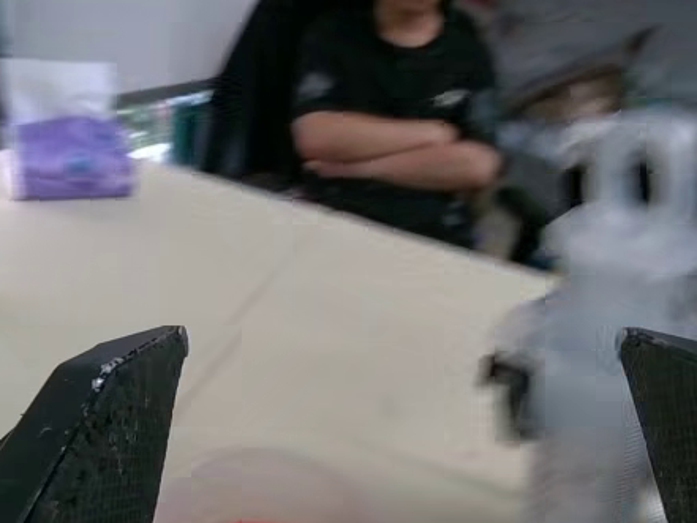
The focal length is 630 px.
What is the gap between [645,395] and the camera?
0.307 feet

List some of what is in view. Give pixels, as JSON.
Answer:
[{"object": "seated person", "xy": [399, 81]}]

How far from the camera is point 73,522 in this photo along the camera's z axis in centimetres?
6.1

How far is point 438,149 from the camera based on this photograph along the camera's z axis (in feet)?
3.692

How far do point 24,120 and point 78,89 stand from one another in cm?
6.2

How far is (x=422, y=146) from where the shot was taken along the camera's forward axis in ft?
3.681

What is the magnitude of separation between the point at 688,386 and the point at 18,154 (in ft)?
2.088

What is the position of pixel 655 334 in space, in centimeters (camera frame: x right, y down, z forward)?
(4.8, 1.1, 9.6)

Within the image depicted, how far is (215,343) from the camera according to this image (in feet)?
1.537

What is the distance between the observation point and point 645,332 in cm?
9.8

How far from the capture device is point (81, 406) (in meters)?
0.066

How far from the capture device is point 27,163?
594 millimetres

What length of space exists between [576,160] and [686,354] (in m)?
0.137

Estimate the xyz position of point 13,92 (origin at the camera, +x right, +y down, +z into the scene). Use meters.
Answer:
(-0.326, -0.165, 0.609)
